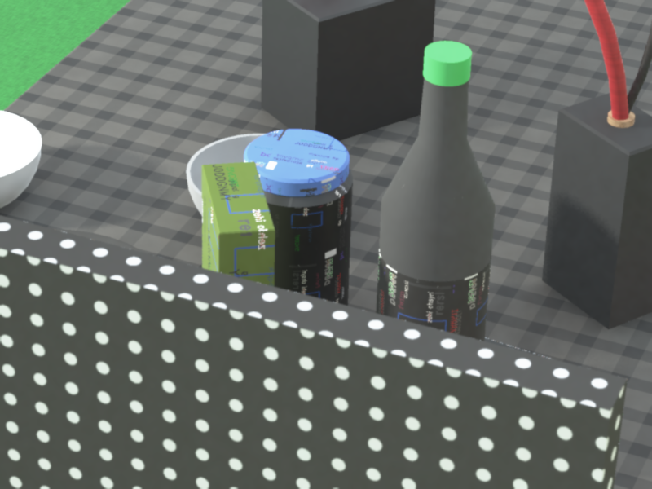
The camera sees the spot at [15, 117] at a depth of 1.80m.
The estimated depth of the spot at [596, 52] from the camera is 2.04m.
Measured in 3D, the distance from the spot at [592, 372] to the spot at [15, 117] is 1.13m.
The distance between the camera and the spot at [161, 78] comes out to 1.97m.
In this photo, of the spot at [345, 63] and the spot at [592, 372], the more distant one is the spot at [345, 63].
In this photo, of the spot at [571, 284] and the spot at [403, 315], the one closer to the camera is the spot at [403, 315].
